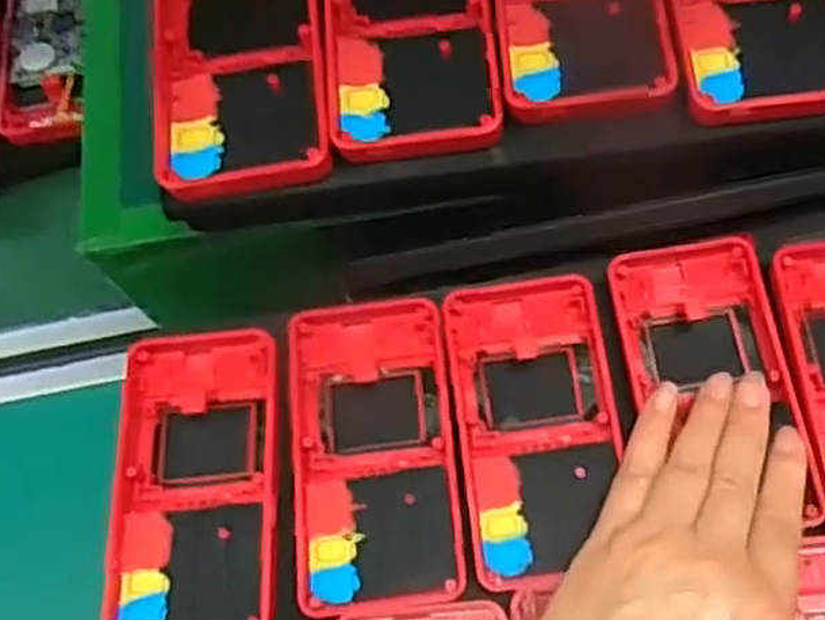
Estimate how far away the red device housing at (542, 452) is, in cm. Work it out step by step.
Edges: (516, 282), (553, 577)
Physical size ≈ 11.9 cm
Size in the image = √((553 - 516)² + (577 - 282)²) = 297 px
Focal length ≈ 920 px
Distance from the camera = focal length × physical size / size in the image = 920 × 11.9 / 297 = 36.9 cm
